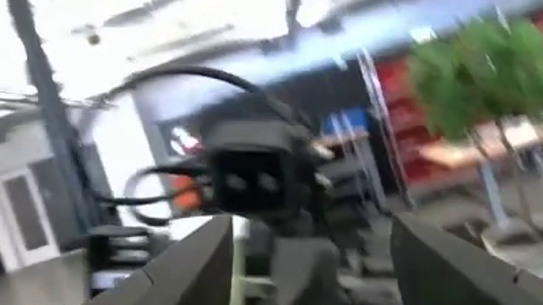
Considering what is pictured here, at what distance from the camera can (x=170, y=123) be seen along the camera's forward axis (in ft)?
15.73

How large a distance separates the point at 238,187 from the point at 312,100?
445.2cm

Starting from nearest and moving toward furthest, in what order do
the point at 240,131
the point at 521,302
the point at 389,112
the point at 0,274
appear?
the point at 521,302 → the point at 240,131 → the point at 389,112 → the point at 0,274

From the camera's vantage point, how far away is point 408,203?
4.48 m

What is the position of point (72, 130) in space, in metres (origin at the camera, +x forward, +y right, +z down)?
(0.721, -0.327, -0.037)

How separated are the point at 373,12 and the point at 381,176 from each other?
1712 mm

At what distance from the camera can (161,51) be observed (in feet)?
15.39

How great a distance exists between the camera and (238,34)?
4.67 meters

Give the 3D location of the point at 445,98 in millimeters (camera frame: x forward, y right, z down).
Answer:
(615, 243, -75)

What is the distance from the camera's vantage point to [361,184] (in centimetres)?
451.9

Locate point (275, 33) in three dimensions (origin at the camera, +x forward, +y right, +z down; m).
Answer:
(4.691, 0.043, -1.264)

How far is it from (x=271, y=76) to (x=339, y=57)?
2.426 feet

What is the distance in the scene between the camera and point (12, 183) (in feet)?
15.71

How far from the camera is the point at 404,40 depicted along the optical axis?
181.31 inches

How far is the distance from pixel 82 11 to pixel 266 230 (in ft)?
13.92

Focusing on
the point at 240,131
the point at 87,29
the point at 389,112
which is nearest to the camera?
the point at 240,131

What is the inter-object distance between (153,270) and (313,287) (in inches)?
5.51

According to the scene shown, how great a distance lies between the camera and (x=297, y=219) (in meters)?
0.25

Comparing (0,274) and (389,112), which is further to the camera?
(0,274)

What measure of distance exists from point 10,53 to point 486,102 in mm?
4479

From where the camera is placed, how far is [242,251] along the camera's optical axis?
9.45 inches

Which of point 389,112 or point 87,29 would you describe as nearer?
point 87,29

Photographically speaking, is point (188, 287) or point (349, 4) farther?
point (349, 4)
